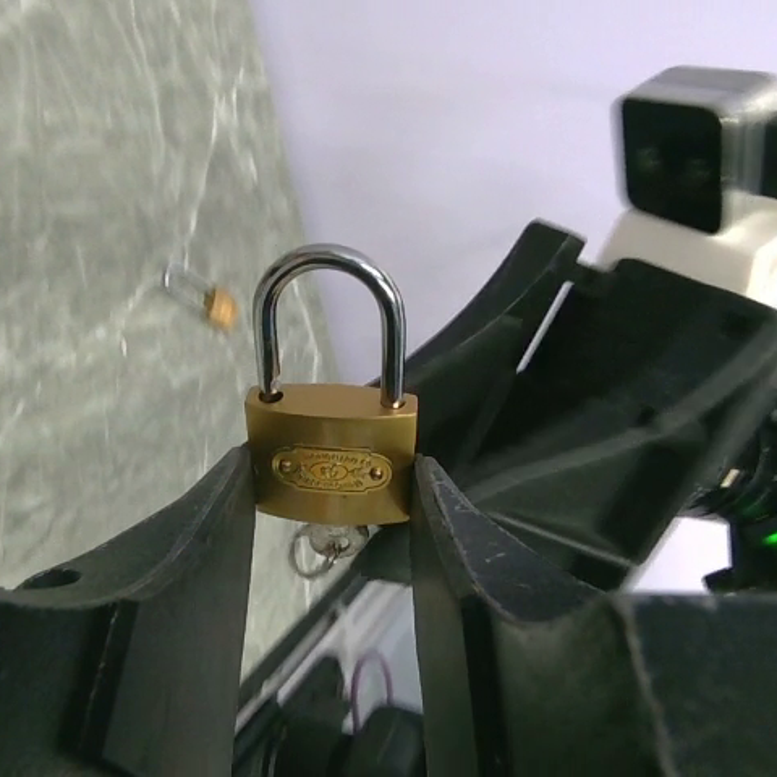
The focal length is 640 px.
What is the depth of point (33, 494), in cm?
37.1
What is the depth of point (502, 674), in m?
0.050
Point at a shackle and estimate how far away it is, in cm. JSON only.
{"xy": [311, 258], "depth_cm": 12.5}
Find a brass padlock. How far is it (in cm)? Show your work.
Position in the image: (329, 444)
Endpoints: (331, 246), (331, 525)
Size in pixels = 525 − 246 = 279 px
Physical size ≈ 6.2 cm
Distance = focal length × physical size ÷ size in pixels = 640 × 6.2 ÷ 279 = 14.2 cm
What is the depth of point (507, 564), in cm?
8.4
